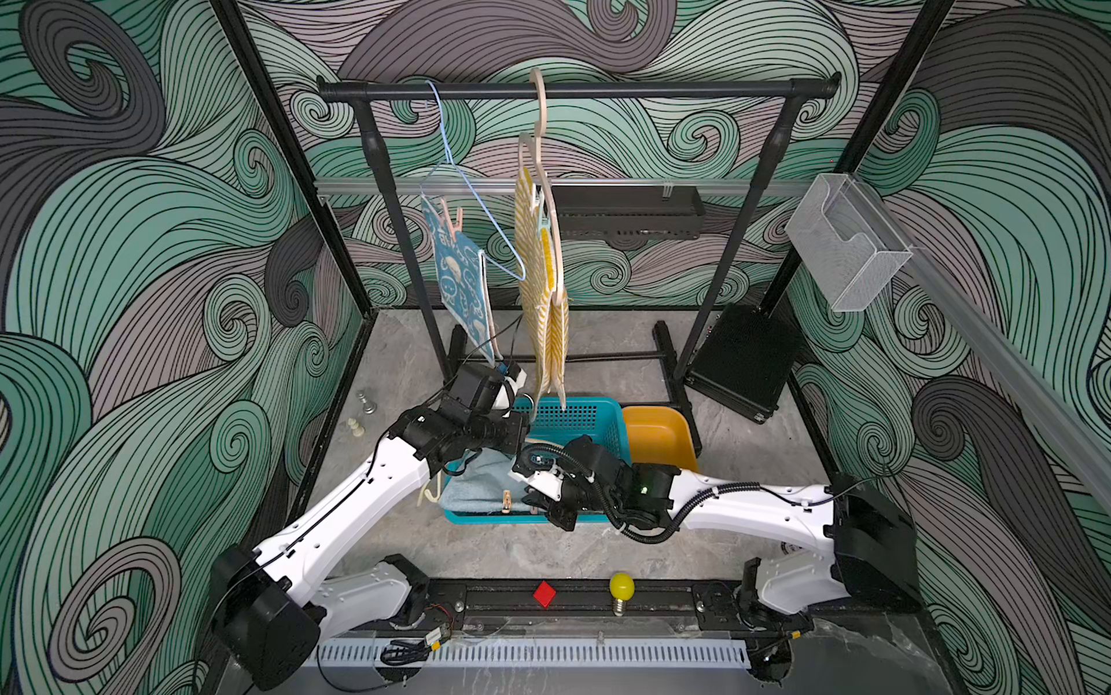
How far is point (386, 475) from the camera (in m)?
0.479
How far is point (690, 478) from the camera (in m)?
0.549
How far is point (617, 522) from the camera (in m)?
0.575
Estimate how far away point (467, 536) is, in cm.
83.3
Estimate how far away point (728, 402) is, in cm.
100.1
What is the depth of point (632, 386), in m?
1.064
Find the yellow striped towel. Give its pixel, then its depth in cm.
(548, 325), 64.1 cm
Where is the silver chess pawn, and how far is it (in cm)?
(370, 408), 100.4 cm
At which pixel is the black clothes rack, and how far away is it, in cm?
(683, 361), 97.6 cm
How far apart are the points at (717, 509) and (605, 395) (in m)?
0.548
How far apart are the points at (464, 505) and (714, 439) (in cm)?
58.2
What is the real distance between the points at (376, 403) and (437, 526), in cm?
34.8
